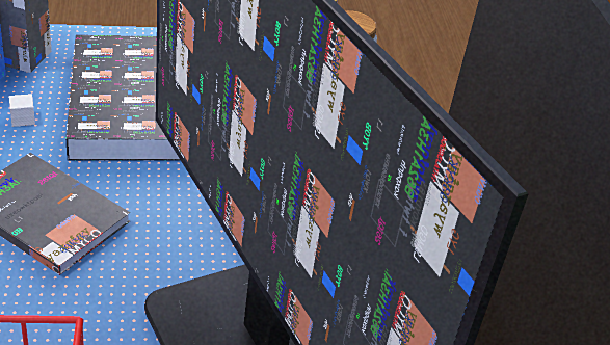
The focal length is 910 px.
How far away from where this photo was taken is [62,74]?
1314 millimetres

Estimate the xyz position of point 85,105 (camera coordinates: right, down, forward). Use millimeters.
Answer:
(-293, -89, 1205)

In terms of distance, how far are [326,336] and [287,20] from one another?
26.5 cm

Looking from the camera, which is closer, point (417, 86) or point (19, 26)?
point (417, 86)

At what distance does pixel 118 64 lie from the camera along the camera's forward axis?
4.219 ft

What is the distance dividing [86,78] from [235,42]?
1.670ft

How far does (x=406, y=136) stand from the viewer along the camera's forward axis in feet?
1.932

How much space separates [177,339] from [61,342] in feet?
0.396

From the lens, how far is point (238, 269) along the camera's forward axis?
3.423 ft

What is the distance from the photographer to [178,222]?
110.5 cm

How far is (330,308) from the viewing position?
75.0 centimetres

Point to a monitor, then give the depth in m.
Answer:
[314, 197], 0.731 m

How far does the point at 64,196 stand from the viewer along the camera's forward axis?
1093mm

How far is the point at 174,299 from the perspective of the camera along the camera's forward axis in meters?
0.997

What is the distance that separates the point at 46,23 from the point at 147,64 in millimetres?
166

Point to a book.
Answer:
[114,101]

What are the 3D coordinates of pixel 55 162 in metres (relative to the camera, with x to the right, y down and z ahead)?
(-0.322, -0.013, 1.163)
